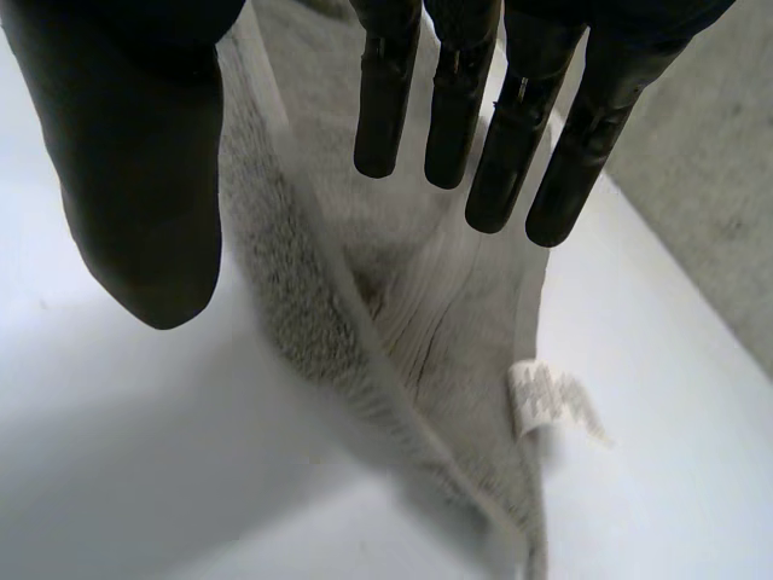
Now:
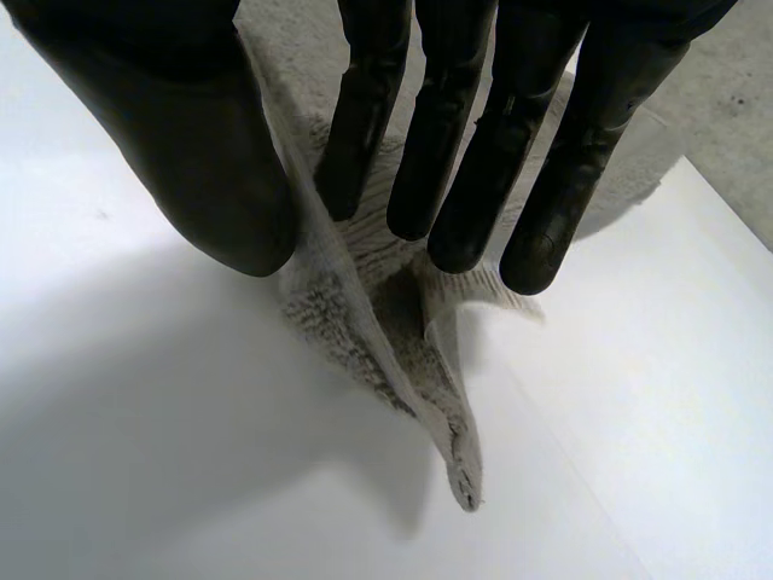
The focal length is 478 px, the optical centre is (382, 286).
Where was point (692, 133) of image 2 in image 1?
[691, 250]
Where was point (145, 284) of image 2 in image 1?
[99, 360]
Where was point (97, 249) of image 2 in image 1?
[56, 317]
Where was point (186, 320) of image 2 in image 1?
[135, 404]
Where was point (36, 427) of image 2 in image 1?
out of view
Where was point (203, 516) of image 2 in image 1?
out of view
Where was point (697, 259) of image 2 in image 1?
[692, 381]
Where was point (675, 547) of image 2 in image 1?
out of view
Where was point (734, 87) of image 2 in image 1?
[733, 211]
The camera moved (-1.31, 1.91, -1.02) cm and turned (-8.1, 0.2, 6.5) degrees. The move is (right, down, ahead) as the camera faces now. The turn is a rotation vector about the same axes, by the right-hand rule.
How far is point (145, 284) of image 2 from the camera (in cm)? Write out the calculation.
In image 1: (99, 360)
Lens distortion: small
Corrected for the turn = (99, 360) rotated by (8.1, -0.2, -6.5) degrees = (108, 323)
Shift in y = 323 − 284 = 39 px
Pixels from centre = 323 − 286 = 37 px
Depth = (focal length × move down − pixels from centre × move ahead) / shift = (478 × 1.91 − 37 × (-1.02)) / 39 = (912.98 − (-37.74)) / 39 = 950.72 / 39 = 24.4 cm
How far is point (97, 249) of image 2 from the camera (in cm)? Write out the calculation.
In image 1: (56, 317)
Lens distortion: small
Corrected for the turn = (56, 317) rotated by (8.1, -0.2, -6.5) degrees = (57, 286)
Shift in x = 57 − 97 = -40 px
Pixels from centre = 57 − 382 = -325 px
Depth = (focal length × move right − pixels from centre × move ahead) / shift = (478 × (-1.31) − (-325) × (-1.02)) / (-40) = (-626.18 − 331.5) / (-40) = -957.68 / (-40) = 23.9 cm
